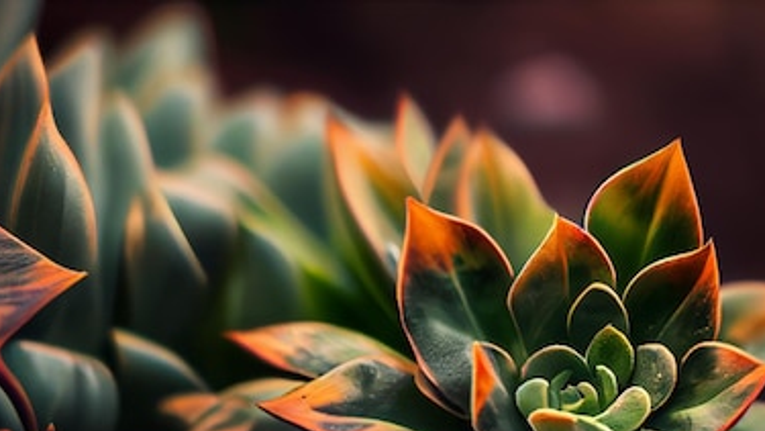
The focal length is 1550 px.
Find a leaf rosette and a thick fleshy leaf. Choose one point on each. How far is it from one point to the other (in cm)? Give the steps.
Leaf rosette: pixel (578, 419), depth ≈ 27.0 cm
Thick fleshy leaf: pixel (451, 297), depth ≈ 28.6 cm
Offset across the image ≈ 3.1 cm
Depth offset = 28.6 − 27.0 = 1.6 cm
Straight-line distance = √(offset across the image² + depth offset²) = √(3.1² + 1.6²) = 3.5 cm
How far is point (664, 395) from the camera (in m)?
0.28
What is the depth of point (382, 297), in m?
0.32
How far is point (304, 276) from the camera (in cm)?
32.7
